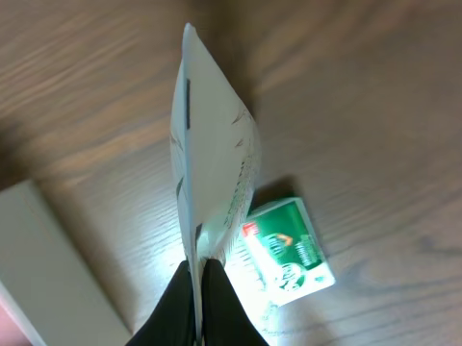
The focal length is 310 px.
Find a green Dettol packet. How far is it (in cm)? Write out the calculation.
Location: (278, 230)
Edges: (255, 263), (315, 238)
Apparent span = sqrt((315 - 255)^2 + (263 - 238)^2) = 65 px
True span: about 5.4 cm
Depth = focal length * true span / apparent span = 310 * 5.4 / 65 = 25.8 cm
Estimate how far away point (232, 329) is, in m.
0.060
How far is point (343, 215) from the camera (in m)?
0.277
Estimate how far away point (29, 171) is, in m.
0.280
